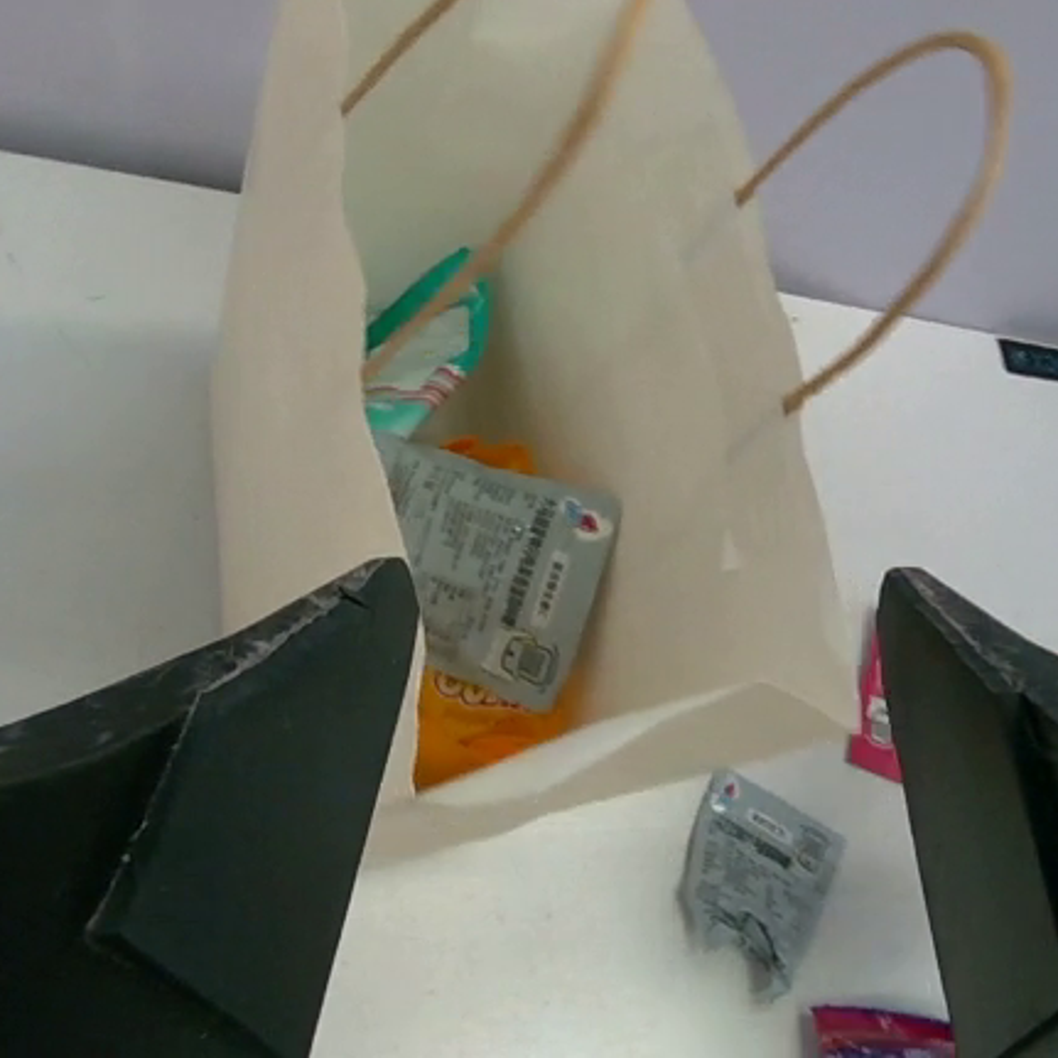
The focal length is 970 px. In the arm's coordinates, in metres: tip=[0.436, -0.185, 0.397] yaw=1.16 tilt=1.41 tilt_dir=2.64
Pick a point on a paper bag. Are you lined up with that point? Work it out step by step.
Paper bag: at (622, 443)
Where the gripper would land if it went straight down: (296, 859)
Offset right in the image ≈ 0.068 m
Offset up in the image ≈ 0.134 m
Image right, in the arm's axes = (cos(yaw), sin(yaw)) = (cos(1.16), sin(1.16)) = (0.399, 0.917)
Image up, in the arm's axes = (-sin(yaw), cos(yaw)) = (-0.917, 0.399)
Move = offset right × image right + offset up × image up = 0.068 × (0.399, 0.917) + 0.134 × (-0.917, 0.399) = (-0.096, 0.116) m
Goal = tip + move = (0.436, -0.185) + (-0.096, 0.116) = (0.340, -0.069) m
Distance to move = √((-0.096)² + 0.116²) = 0.151 m
Lined up (within 0.02 m)? 0.151 ≥ 0.02, so no
